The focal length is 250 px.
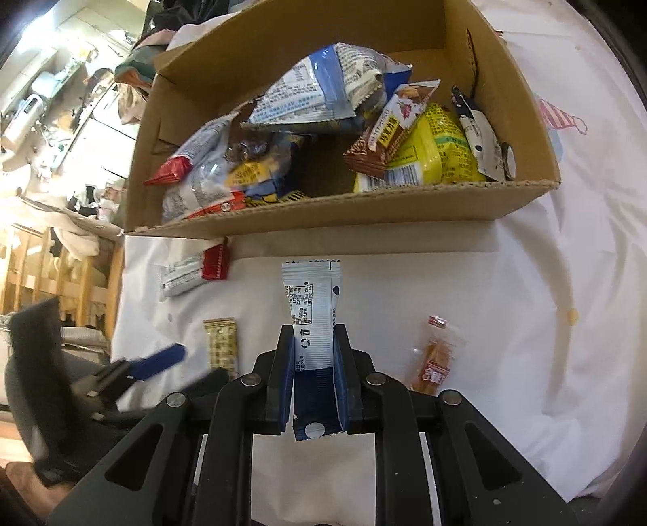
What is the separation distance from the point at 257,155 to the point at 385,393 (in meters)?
0.156

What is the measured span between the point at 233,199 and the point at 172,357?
0.505ft

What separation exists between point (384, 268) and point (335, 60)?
0.453 feet

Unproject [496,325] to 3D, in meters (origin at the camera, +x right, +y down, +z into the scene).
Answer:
(0.111, 0.034, 0.119)

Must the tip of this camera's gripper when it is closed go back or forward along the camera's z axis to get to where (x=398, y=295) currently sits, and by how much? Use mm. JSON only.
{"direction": "forward", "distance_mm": 24}

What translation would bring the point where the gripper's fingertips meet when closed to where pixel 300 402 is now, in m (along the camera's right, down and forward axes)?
(-0.007, 0.020, -0.035)

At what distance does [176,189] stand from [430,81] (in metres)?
0.207

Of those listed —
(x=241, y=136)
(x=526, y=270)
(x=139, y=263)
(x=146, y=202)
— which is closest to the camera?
(x=526, y=270)

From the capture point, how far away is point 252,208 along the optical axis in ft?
0.353

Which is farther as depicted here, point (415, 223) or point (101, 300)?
point (101, 300)

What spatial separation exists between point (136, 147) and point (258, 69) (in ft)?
0.481

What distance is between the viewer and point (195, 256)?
235 mm

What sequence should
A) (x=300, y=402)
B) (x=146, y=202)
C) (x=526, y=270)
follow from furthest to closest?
1. (x=146, y=202)
2. (x=526, y=270)
3. (x=300, y=402)

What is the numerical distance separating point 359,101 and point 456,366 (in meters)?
0.157

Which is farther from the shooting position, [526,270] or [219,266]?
[219,266]

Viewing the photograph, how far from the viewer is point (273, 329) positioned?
0.189m

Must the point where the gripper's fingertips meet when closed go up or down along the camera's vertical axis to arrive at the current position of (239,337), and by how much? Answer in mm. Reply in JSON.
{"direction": "down", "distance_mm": 22}

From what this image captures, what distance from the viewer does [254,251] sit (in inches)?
8.38

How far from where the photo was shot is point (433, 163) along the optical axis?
0.114m

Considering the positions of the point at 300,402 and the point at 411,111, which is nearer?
the point at 300,402

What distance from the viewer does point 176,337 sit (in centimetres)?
24.3

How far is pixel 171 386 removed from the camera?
0.751 ft

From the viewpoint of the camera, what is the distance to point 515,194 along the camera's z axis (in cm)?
7.0

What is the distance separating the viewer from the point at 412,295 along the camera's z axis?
14.9 cm

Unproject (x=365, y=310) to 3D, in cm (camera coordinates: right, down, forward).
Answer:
(3.5, 2.7, 16.1)

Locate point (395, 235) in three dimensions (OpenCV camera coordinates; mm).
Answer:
(56, -23, 162)

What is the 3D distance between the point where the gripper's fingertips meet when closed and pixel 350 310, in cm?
4.4
